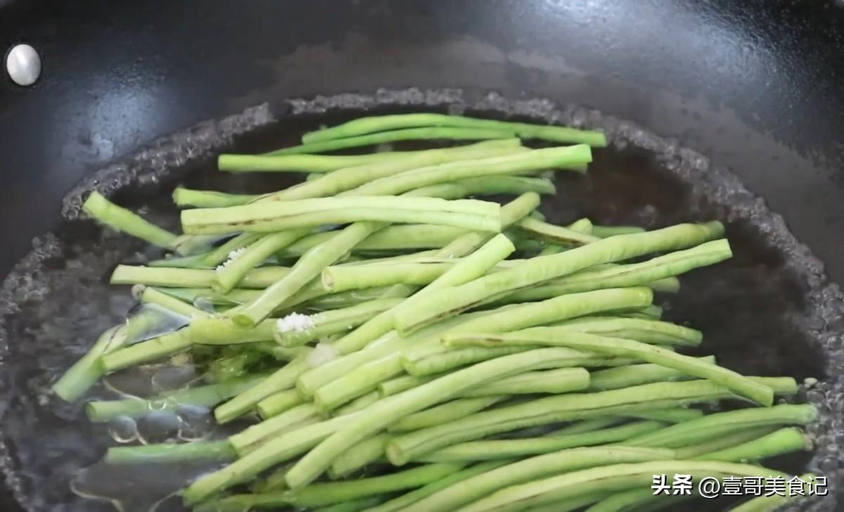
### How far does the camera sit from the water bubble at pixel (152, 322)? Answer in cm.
30.2

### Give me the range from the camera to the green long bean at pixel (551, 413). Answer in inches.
11.0

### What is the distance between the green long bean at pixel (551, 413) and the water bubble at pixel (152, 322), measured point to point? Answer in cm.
10.1

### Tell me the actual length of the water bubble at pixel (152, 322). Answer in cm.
1.5

